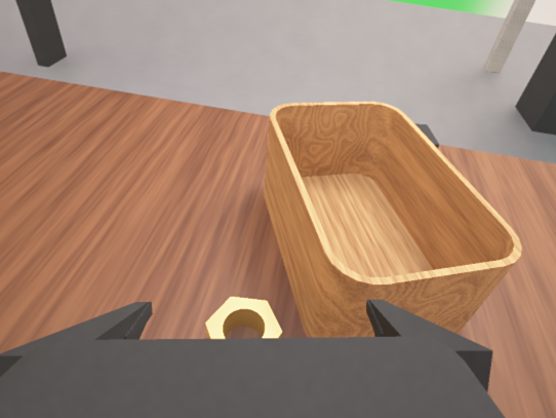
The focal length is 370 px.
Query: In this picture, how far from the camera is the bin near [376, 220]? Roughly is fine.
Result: The bin near [376, 220] sits 32 centimetres from the camera.
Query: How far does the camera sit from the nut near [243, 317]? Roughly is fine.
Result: Along the camera's viewing axis, the nut near [243, 317] is 23 centimetres out.
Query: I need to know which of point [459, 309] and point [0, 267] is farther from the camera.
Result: Out of point [459, 309] and point [0, 267], the one further from the camera is point [0, 267].
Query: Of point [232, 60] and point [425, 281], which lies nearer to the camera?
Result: Between point [232, 60] and point [425, 281], the one more in the foreground is point [425, 281].
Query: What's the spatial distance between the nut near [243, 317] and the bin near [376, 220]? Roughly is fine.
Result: The real-world distance between the nut near [243, 317] and the bin near [376, 220] is approximately 15 centimetres.
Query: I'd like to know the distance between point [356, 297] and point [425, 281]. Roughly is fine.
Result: Point [356, 297] and point [425, 281] are 3 centimetres apart.
